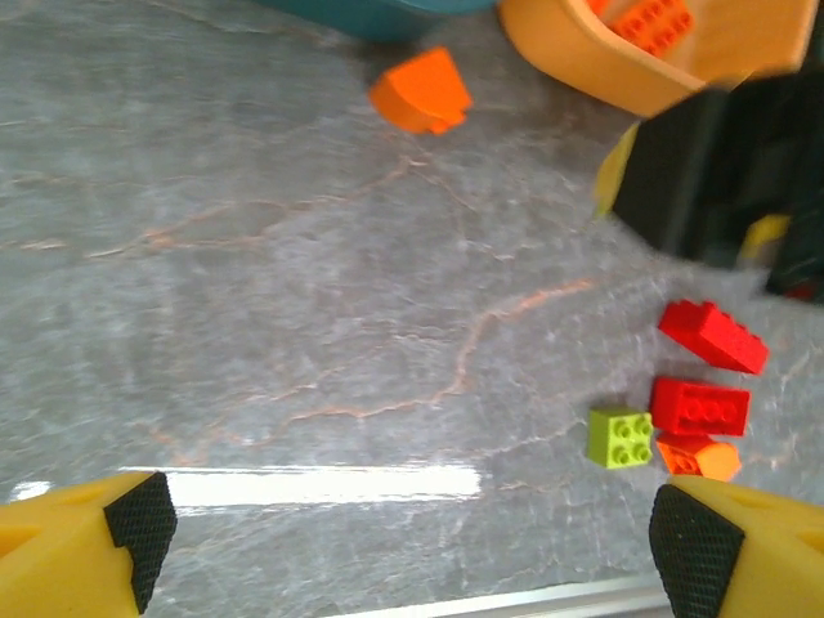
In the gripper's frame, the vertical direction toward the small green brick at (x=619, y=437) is down.
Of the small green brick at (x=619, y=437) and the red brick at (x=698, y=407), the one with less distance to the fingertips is the small green brick.
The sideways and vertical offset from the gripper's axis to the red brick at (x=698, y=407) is 0.181 m right and 0.122 m down.
